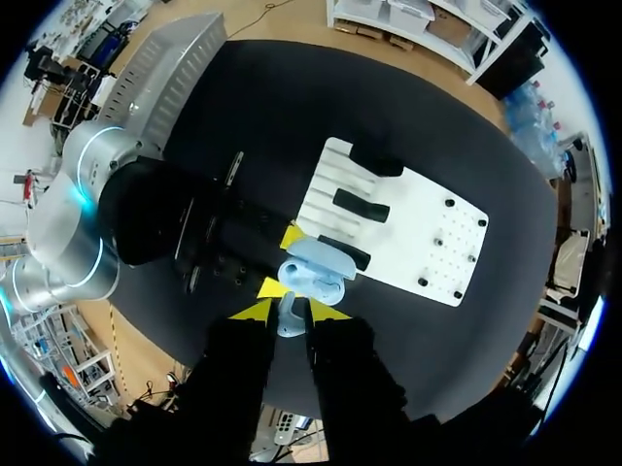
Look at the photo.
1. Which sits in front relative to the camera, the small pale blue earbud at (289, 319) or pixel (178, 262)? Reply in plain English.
Between pixel (178, 262) and the small pale blue earbud at (289, 319), the nearer to the camera turns out to be the small pale blue earbud at (289, 319).
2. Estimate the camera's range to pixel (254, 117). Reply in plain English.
The distance from the camera to pixel (254, 117) is 27.5 cm.
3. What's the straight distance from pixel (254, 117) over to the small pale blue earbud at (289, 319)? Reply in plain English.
Pixel (254, 117) and the small pale blue earbud at (289, 319) sit about 28.2 cm from each other.
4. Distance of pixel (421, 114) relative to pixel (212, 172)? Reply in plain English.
The distance from pixel (212, 172) to pixel (421, 114) is 33.9 cm.
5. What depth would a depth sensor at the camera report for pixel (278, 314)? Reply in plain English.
Measured from the camera, pixel (278, 314) is 10.5 cm away.
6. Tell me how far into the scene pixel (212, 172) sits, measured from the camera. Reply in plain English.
Seen from the camera, pixel (212, 172) lies at a depth of 28.4 cm.
